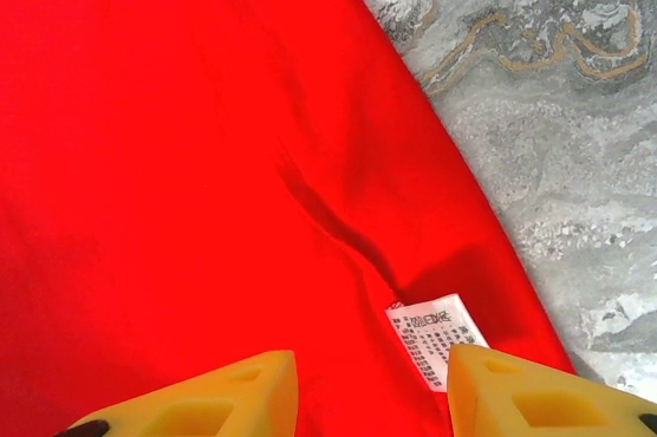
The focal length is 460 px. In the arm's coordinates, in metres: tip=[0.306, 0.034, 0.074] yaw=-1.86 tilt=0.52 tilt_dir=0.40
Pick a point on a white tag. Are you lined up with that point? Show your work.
White tag: pixel (434, 338)
Going straight down, the gripper lands at: (425, 304)
Gap right in the picture ≈ 0.002 m
Gap up in the picture ≈ -0.012 m
Picture right, in the arm's axes = (cos(yaw), sin(yaw)) = (cos(-1.86), sin(-1.86)) = (-0.285, -0.958)
Picture up, in the arm's axes = (-sin(yaw), cos(yaw)) = (0.958, -0.285)
Move = gap right × picture right + gap up × picture up = 0.002 × (-0.285, -0.958) + (-0.012) × (0.958, -0.285) = (-0.012, 0.002) m
Goal = tip + move = (0.306, 0.034) + (-0.012, 0.002) = (0.294, 0.036) m
Distance to move = √((-0.012)² + 0.002²) = 0.012 m
Lined up (within 0.02 m)? 0.012 < 0.02, so yes
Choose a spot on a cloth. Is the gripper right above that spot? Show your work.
Cloth: pixel (164, 147)
Going straight down, the gripper lands at: (425, 304)
Gap right in the picture ≈ -0.102 m
Gap up in the picture ≈ 0.051 m
Picture right, in the arm's axes = (cos(yaw), sin(yaw)) = (cos(-1.86), sin(-1.86)) = (-0.285, -0.958)
Picture up, in the arm's axes = (-sin(yaw), cos(yaw)) = (0.958, -0.285)
Move = gap right × picture right + gap up × picture up = -0.102 × (-0.285, -0.958) + 0.051 × (0.958, -0.285) = (0.078, 0.083) m
Goal = tip + move = (0.306, 0.034) + (0.078, 0.083) = (0.384, 0.117) m
Distance to move = √(0.078² + 0.083²) = 0.114 m
Lined up (within 0.02 m)? 0.114 ≥ 0.02, so no
